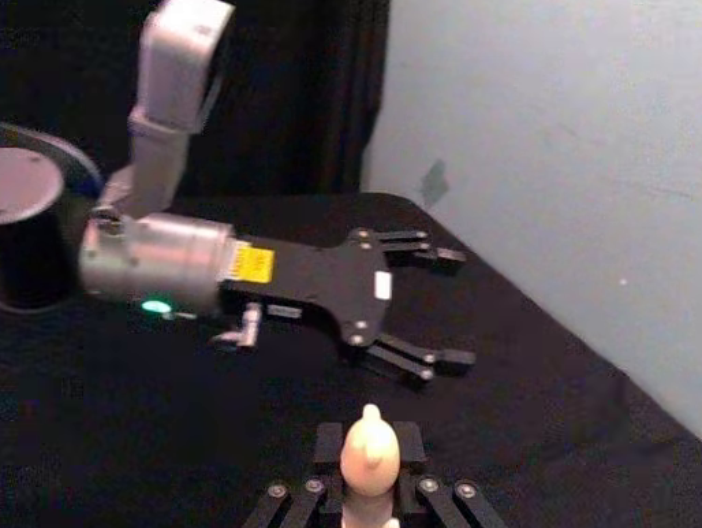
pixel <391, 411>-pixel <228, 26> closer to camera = Pixel <228, 26>
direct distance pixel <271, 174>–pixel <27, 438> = 626 millimetres
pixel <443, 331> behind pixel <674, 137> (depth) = 84 millimetres
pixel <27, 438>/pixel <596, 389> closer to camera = Pixel <27, 438>
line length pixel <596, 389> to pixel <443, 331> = 142 millimetres
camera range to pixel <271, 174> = 905 millimetres
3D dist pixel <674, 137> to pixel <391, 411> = 316 millimetres
